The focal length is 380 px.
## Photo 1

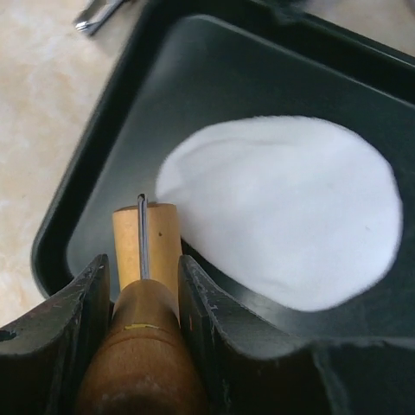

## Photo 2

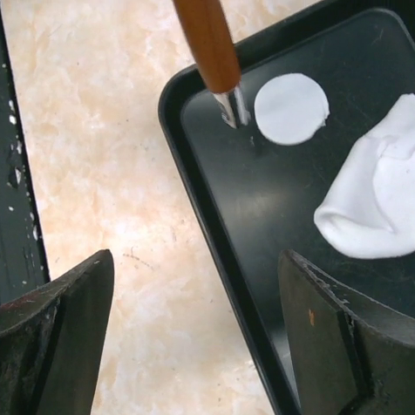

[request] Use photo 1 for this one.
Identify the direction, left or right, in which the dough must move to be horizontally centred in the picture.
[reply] Left
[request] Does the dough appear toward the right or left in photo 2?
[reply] Right
